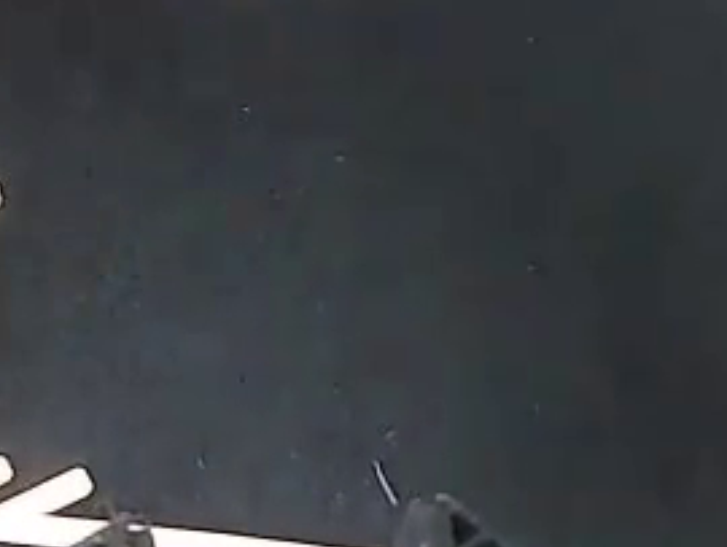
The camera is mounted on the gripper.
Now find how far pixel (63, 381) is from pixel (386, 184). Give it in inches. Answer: Somewhere around 2.8 in.
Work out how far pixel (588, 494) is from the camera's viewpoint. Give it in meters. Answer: Its depth is about 0.236 m.
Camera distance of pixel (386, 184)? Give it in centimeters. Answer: It's roughly 23.9 cm from the lens.
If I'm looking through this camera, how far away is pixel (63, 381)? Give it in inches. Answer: Pixel (63, 381) sits about 8.8 in away.
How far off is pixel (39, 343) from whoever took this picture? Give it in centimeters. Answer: I'd estimate 22.4 cm.
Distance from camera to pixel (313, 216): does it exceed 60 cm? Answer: no
